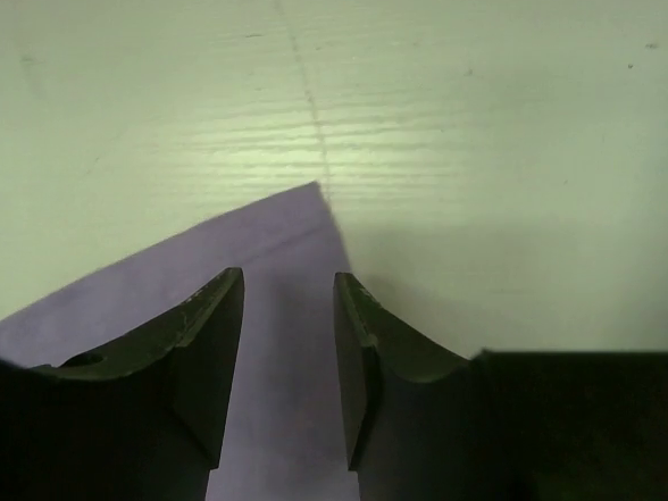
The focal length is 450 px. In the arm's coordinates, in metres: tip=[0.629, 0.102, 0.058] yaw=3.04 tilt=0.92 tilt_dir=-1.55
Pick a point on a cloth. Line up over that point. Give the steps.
Cloth: pixel (283, 454)
Going straight down, the gripper lands at: (302, 277)
Offset right in the image: about -0.008 m
Offset up in the image: about -0.075 m
Image right, in the arm's axes = (cos(yaw), sin(yaw)) = (cos(3.04), sin(3.04)) = (-0.995, 0.101)
Image up, in the arm's axes = (-sin(yaw), cos(yaw)) = (-0.101, -0.995)
Move = offset right * image right + offset up * image up = -0.008 * (-0.995, 0.101) + (-0.075) * (-0.101, -0.995) = (0.016, 0.074) m
Target = tip + move = (0.629, 0.102) + (0.016, 0.074) = (0.645, 0.176) m
Distance to move = sqrt(0.016^2 + 0.074^2) = 0.076 m
Lined up already (within 0.02 m)? 0.076 >= 0.02, so no
